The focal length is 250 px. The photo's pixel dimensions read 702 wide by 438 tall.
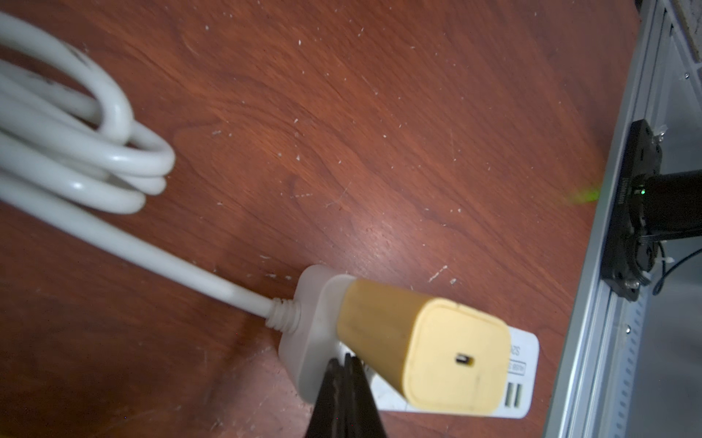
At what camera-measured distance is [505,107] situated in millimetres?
187

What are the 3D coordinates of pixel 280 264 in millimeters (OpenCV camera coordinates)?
(-32, 19, 117)

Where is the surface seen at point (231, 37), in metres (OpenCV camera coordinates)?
(-0.050, -0.075, 0.107)

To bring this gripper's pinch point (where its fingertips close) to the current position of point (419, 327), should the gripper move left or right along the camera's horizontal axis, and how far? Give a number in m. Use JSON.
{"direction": "right", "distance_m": 0.018}

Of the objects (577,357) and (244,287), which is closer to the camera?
(244,287)

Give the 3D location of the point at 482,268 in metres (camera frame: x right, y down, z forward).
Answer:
(0.097, 0.031, 0.177)

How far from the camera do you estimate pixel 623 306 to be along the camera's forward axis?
27.8 cm

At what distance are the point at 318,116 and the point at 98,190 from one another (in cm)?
8.8

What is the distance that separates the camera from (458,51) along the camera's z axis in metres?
0.165

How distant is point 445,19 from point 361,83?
3.26 inches

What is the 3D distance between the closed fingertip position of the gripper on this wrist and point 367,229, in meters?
0.063

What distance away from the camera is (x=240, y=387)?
110 mm

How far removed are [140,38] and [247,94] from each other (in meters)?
0.040

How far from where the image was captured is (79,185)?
6.3 centimetres

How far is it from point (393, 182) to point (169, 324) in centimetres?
12.3

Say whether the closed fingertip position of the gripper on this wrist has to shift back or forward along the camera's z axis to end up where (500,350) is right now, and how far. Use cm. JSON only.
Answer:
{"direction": "back", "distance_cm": 2.1}

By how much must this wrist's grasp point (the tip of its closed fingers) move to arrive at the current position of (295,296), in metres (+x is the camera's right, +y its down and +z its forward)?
(-0.024, -0.017, 0.021)

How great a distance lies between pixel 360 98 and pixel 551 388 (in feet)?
0.908

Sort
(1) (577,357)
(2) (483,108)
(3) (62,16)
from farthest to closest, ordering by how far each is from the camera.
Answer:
1. (1) (577,357)
2. (2) (483,108)
3. (3) (62,16)

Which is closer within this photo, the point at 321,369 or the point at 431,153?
the point at 321,369

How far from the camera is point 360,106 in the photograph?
133mm

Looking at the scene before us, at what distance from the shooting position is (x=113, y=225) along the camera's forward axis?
8.6 centimetres

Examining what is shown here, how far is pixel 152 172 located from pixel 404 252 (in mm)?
122

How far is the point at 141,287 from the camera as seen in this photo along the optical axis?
95mm

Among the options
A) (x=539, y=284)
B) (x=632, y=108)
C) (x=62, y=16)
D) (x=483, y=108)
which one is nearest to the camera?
(x=62, y=16)

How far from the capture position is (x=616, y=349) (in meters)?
0.264
